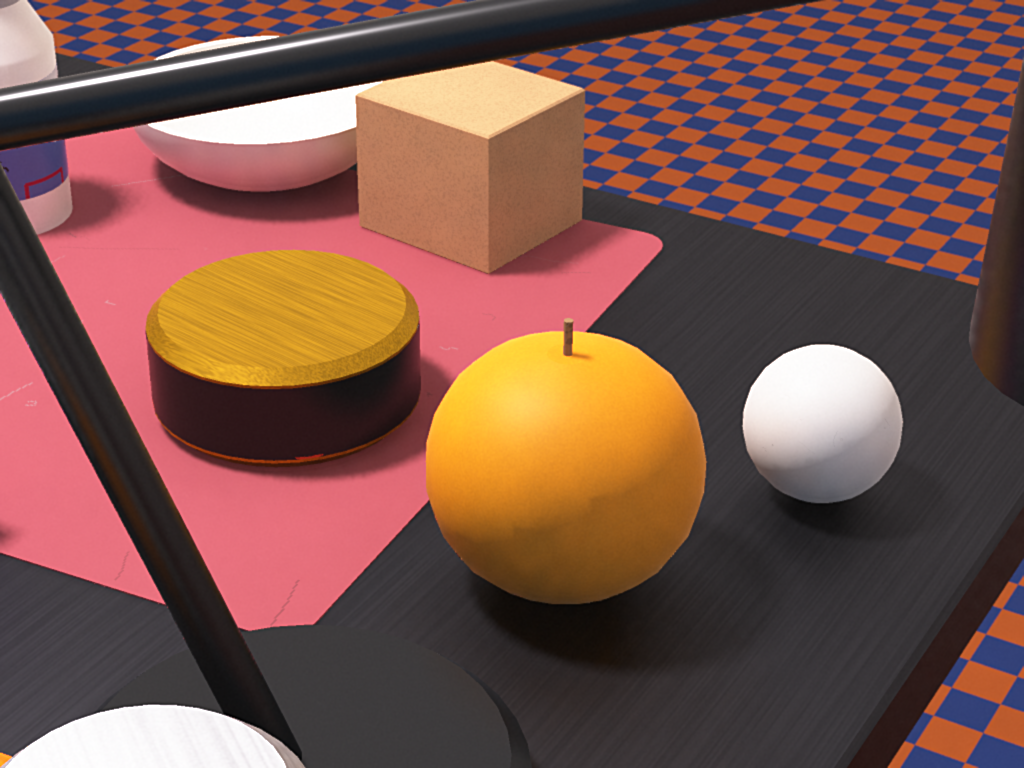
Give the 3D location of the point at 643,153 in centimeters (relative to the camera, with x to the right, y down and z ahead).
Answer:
(15.5, -27.1, 242.5)

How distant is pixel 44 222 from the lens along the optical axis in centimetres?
76.1

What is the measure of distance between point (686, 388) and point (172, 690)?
0.227 meters

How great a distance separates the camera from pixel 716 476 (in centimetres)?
62.4

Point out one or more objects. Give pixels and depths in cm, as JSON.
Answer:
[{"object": "ball", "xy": [822, 424], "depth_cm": 58.3}, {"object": "can", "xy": [284, 357], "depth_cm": 61.3}]

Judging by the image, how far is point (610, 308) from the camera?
715 millimetres

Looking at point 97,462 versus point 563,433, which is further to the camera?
point 563,433

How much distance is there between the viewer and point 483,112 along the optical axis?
28.55 inches

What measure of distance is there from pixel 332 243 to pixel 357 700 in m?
0.285

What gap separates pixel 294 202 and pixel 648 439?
0.292m

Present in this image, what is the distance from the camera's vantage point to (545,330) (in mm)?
700

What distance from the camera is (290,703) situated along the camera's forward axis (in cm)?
50.2

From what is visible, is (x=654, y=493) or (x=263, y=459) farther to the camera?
(x=263, y=459)

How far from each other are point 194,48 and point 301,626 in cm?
37.0

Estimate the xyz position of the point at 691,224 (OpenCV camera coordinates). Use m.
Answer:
(0.067, -0.060, 0.772)

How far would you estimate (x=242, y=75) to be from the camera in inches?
15.45

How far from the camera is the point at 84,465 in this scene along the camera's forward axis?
0.626m

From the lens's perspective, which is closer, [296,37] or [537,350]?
[296,37]
